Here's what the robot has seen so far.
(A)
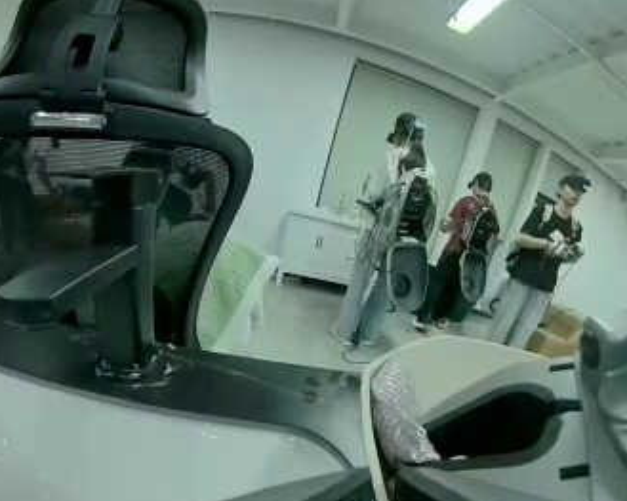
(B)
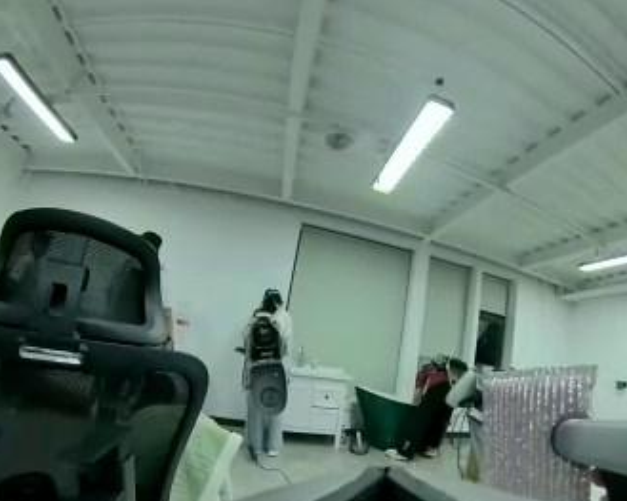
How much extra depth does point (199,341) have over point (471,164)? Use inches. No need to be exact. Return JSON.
{"result_in": 27}
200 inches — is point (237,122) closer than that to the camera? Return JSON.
{"result": true}
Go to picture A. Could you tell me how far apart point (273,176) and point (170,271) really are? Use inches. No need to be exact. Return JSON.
{"result_in": 115}
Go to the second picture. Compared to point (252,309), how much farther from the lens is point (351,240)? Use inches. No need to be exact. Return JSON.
{"result_in": 21}
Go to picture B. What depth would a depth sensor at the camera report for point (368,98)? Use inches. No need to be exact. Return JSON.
{"result_in": 85}
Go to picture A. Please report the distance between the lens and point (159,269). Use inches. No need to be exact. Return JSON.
{"result_in": 20}
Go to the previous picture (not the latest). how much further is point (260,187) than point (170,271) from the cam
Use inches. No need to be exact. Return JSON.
{"result_in": 111}
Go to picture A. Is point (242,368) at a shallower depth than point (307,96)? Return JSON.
{"result": true}
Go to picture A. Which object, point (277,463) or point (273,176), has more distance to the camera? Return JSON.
{"result": "point (273,176)"}
